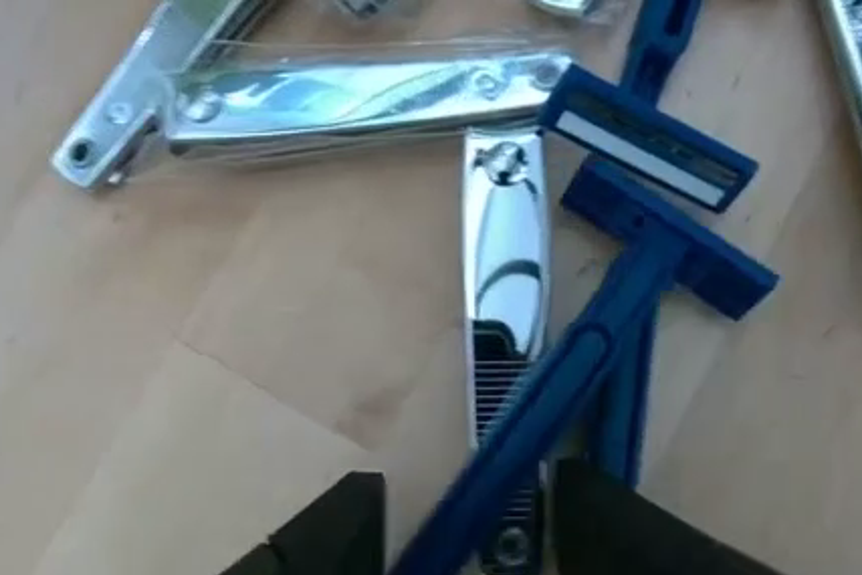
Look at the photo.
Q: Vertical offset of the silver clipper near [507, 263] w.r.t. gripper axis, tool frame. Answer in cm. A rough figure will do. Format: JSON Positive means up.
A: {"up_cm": 4}
